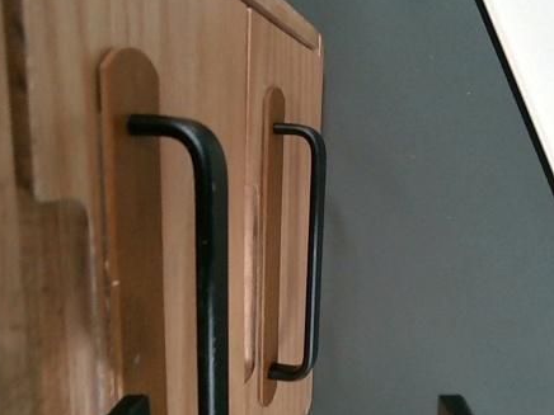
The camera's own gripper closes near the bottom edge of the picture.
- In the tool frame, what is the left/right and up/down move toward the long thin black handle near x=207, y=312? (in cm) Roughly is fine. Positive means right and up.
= [-3, 3]
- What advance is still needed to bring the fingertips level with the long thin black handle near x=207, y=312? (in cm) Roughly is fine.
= 1
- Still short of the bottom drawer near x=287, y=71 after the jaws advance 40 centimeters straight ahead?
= no
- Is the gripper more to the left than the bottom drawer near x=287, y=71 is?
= no
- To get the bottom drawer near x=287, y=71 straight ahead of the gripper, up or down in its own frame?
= up
